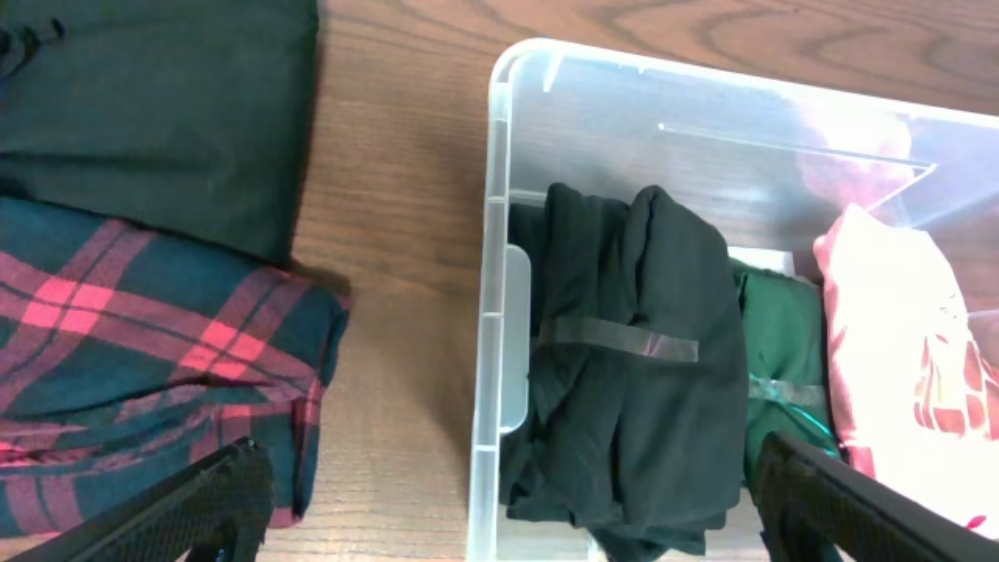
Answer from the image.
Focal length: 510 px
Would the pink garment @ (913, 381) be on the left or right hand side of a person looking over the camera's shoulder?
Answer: right
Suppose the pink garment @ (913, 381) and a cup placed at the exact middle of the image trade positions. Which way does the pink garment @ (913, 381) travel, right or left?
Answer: left
